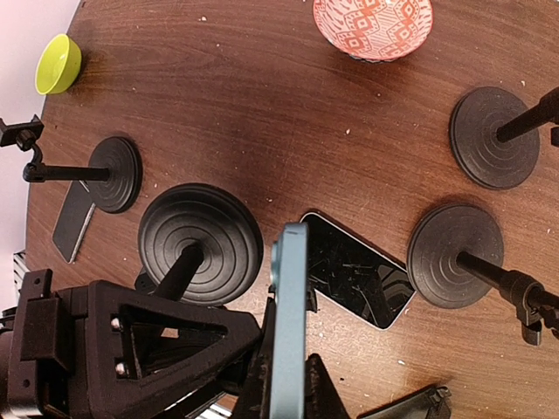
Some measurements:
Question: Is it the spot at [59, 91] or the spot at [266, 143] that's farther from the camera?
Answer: the spot at [59, 91]

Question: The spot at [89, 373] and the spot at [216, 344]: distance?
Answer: 5.4cm

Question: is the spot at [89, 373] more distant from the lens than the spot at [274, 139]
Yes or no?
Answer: no

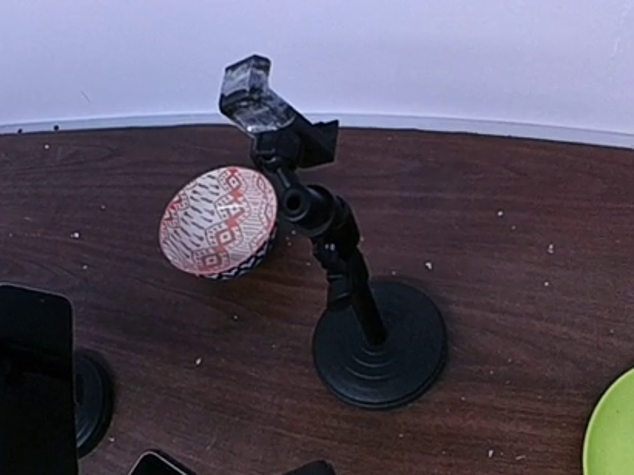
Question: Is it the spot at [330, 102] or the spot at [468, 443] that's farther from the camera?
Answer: the spot at [330, 102]

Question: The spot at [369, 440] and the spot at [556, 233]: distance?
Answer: 24.6cm

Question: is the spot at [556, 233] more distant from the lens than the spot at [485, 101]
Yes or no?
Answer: no

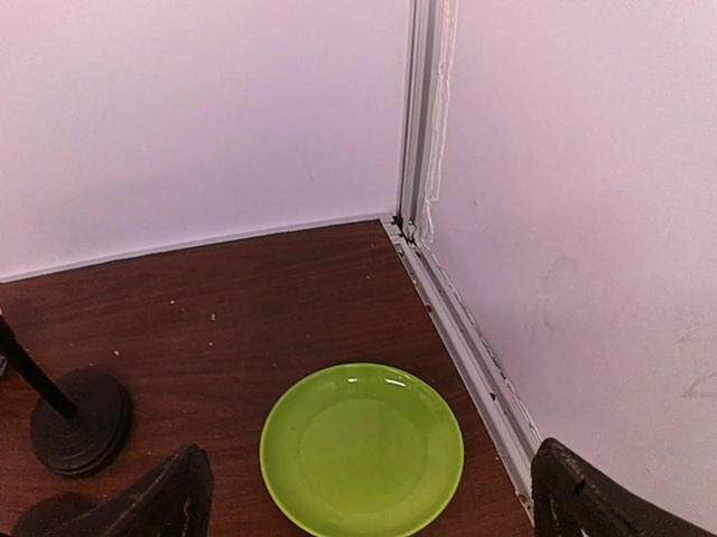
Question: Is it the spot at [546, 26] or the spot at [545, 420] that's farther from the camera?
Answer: the spot at [545, 420]

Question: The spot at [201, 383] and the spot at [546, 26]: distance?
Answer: 41.6cm

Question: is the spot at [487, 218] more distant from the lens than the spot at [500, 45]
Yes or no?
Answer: yes

